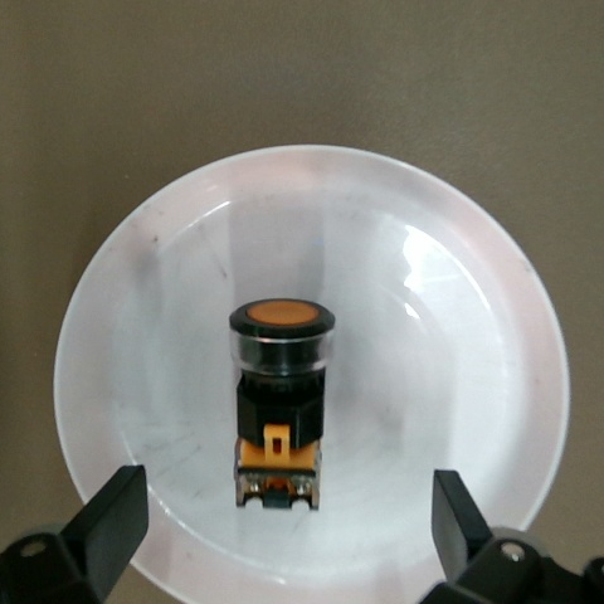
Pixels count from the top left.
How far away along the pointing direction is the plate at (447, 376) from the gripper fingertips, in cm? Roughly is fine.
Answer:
3
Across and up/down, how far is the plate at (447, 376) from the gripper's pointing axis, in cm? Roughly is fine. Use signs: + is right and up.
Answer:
(6, 3)
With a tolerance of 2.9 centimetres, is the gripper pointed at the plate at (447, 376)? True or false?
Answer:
False
